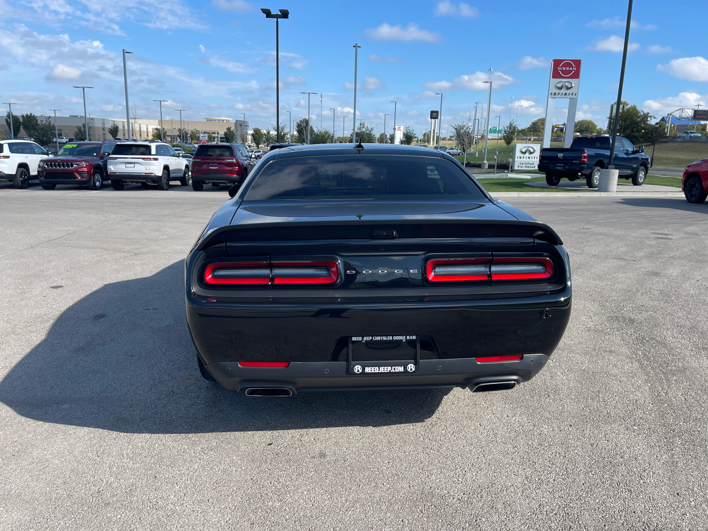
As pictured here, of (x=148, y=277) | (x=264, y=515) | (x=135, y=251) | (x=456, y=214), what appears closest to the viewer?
(x=264, y=515)

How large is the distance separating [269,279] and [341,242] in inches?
16.1

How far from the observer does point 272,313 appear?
2729mm

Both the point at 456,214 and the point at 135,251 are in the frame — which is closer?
the point at 456,214

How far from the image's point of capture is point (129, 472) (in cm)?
282

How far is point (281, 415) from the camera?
3.45 meters

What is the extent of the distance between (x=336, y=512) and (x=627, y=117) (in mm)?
76786

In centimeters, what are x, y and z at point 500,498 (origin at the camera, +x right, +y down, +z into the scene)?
(70, 111, 263)

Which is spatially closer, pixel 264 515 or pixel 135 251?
pixel 264 515

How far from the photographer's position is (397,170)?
13.4ft

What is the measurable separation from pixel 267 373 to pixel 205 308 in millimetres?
464

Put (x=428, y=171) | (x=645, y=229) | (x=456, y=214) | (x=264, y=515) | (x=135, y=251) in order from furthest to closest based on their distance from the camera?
(x=645, y=229) → (x=135, y=251) → (x=428, y=171) → (x=456, y=214) → (x=264, y=515)

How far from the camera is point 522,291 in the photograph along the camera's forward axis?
2.89m

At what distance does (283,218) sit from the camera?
9.63 feet

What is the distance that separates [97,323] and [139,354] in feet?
3.34

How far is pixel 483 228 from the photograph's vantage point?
284cm

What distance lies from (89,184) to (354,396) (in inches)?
776

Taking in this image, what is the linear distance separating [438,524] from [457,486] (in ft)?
1.09

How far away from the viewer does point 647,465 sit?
2898mm

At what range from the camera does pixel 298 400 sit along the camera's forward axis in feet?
12.1

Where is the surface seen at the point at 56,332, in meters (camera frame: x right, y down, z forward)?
(-2.62, 0.59, 4.86)

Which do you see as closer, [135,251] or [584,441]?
[584,441]

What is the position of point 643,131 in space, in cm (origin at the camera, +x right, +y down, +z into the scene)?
(3573, -1651, 6803)
